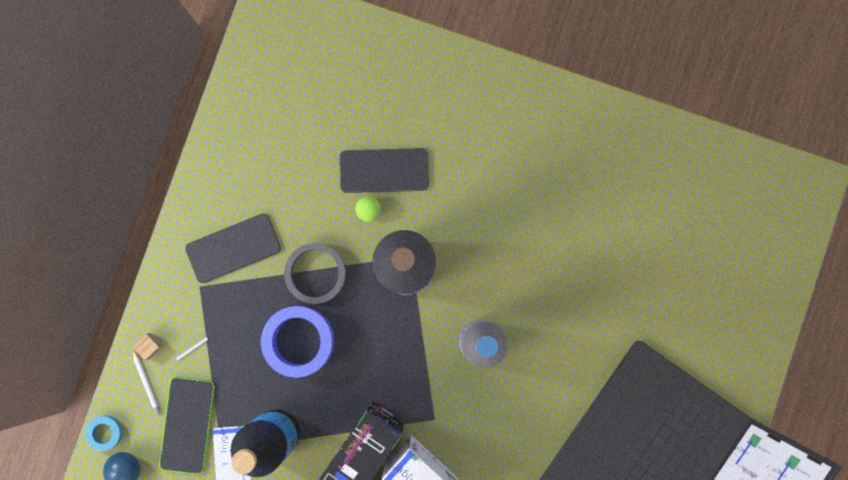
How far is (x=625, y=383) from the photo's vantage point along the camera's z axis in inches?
63.98

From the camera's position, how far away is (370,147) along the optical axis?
1.661 m

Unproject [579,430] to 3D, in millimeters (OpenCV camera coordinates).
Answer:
(245, 300, 1620)

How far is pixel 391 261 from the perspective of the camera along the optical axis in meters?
1.363

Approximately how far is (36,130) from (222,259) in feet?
1.332

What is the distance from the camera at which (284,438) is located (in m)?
1.467

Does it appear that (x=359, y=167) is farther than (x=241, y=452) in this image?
Yes

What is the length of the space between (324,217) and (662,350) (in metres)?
0.581

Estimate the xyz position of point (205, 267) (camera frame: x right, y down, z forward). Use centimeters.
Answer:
(-34.9, 4.4, 164.0)

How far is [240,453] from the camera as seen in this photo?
4.368 ft

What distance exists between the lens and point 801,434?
7.906 feet

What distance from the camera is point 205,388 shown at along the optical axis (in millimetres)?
1627

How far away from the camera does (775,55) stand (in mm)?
2466

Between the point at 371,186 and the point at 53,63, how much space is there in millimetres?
574

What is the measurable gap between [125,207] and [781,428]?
63.12 inches

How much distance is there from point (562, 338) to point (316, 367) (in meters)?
0.393

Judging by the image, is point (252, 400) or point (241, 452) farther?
point (252, 400)

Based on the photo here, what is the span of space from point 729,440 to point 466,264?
0.498 m

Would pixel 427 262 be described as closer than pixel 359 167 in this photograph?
Yes

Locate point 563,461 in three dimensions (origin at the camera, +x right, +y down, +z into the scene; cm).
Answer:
(21.9, 34.8, 161.7)

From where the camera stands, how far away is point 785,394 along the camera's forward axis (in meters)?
2.416
